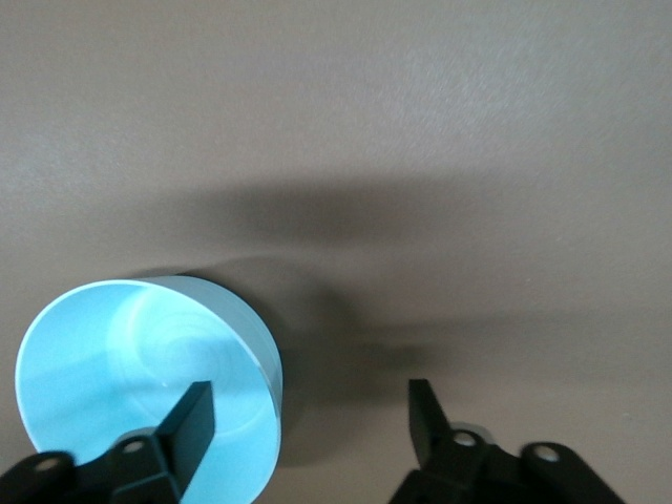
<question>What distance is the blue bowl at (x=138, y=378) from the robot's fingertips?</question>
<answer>0.113 meters</answer>
